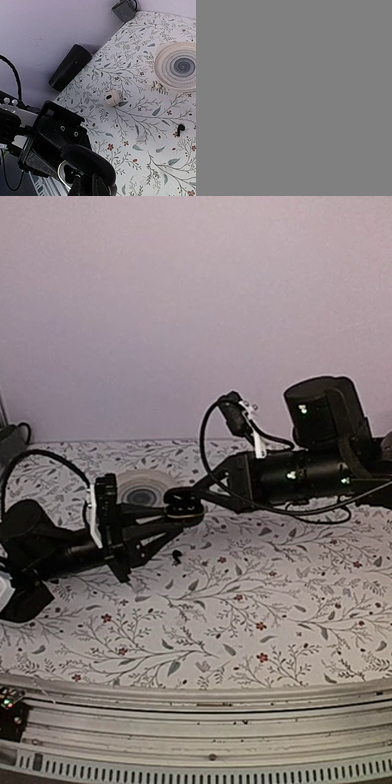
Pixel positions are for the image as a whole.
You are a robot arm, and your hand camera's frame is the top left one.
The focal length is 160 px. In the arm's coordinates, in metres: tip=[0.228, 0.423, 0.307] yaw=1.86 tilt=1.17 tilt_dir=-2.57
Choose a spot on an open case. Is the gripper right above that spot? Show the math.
Open case: at (89, 164)
Where the gripper would land: (158, 190)
Gap right in the picture ≈ -0.004 m
Gap up in the picture ≈ 0.015 m
Picture right, in the arm's axes = (cos(yaw), sin(yaw)) = (cos(1.86), sin(1.86)) = (-0.285, 0.958)
Picture up, in the arm's axes = (-sin(yaw), cos(yaw)) = (-0.958, -0.285)
Move = gap right × picture right + gap up × picture up = -0.004 × (-0.285, 0.958) + 0.015 × (-0.958, -0.285) = (-0.013, -0.008) m
New position = tip + move = (0.228, 0.423) + (-0.013, -0.008) = (0.215, 0.415) m
Length of the move = √((-0.013)² + (-0.008)²) = 0.015 m
Lined up (within 0.02 m)? 0.015 < 0.02, so yes
